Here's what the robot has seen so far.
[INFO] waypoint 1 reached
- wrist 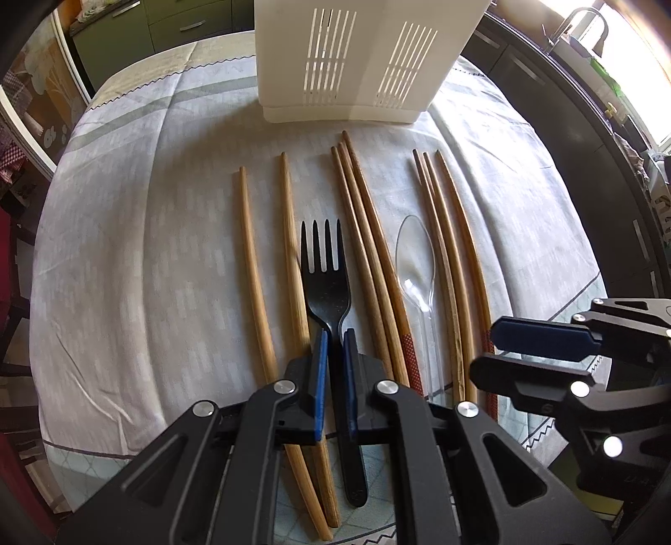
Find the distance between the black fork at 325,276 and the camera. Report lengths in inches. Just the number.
5.4
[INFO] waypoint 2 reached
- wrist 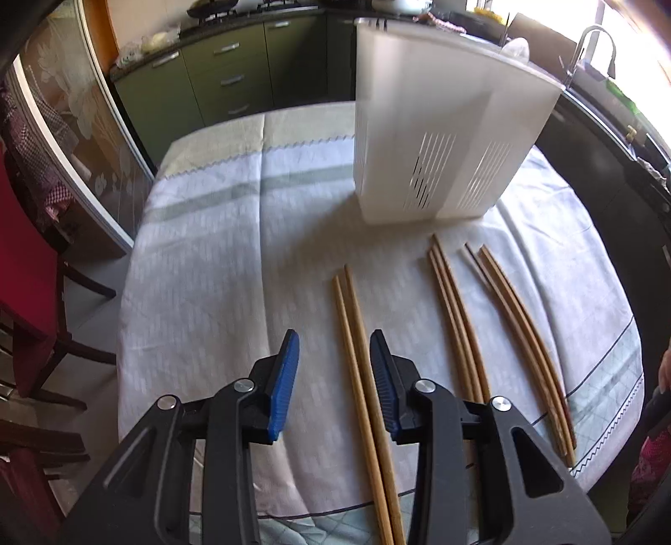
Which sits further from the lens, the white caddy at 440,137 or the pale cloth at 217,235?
pale cloth
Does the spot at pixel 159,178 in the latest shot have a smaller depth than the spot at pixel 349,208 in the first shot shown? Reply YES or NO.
NO
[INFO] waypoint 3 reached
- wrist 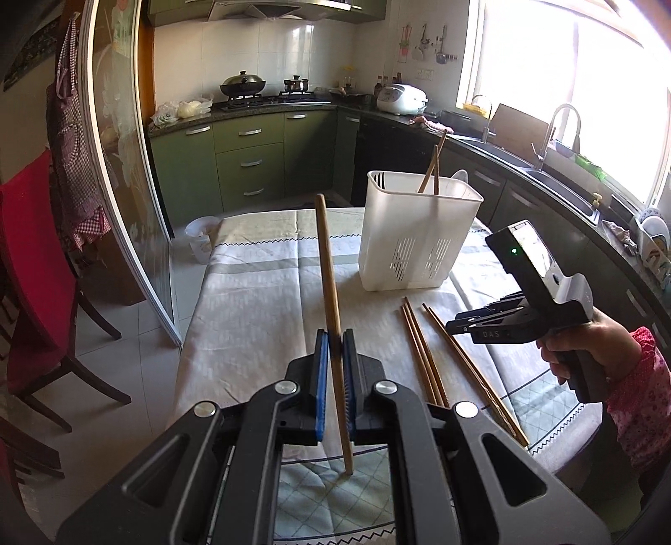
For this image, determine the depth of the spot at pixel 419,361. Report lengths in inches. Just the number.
11.1
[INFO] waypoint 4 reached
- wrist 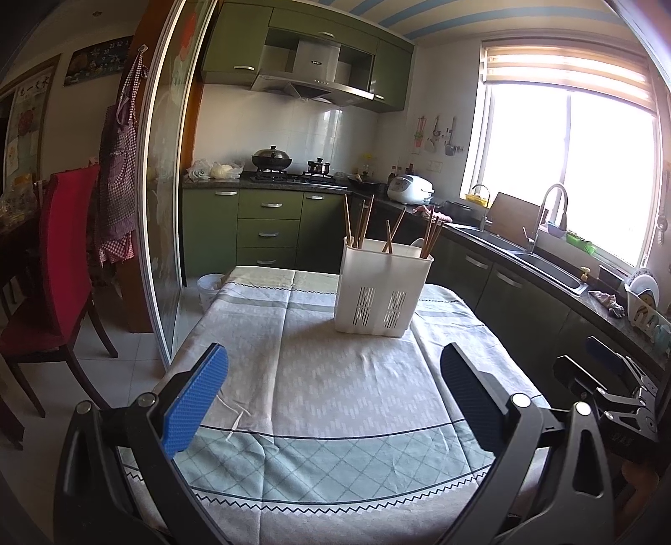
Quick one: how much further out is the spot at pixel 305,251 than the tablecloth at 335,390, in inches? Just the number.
66.8
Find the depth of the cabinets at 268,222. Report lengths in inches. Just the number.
70.2
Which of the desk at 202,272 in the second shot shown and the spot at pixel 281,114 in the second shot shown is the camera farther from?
spot at pixel 281,114 in the second shot shown
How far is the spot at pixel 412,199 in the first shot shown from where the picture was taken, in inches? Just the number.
6.4
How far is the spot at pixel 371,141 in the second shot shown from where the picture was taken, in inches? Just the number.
5.5
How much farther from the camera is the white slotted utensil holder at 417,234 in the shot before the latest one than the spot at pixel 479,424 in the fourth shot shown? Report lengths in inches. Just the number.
8.9
